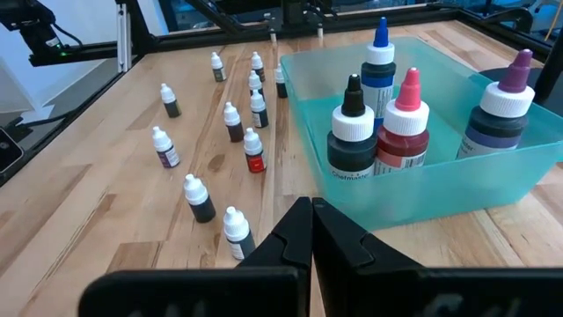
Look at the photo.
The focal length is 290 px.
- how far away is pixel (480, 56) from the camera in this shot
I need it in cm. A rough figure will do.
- Approx. 47 centimetres
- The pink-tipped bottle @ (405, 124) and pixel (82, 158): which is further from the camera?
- Pixel (82, 158)
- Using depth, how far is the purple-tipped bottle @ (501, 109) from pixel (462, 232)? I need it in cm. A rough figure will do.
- Approx. 9 centimetres
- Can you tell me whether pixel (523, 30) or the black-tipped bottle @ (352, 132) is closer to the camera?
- The black-tipped bottle @ (352, 132)
